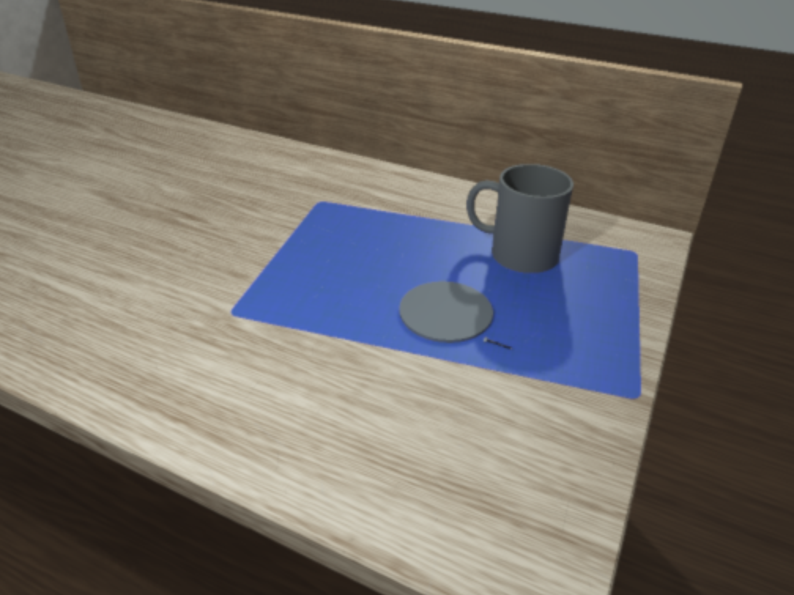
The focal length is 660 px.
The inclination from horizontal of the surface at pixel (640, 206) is 90 degrees.
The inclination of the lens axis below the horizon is 38 degrees.
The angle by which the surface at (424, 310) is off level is 0 degrees.
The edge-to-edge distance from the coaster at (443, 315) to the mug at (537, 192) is 6.2cm.
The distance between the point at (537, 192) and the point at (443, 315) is 20.4cm.
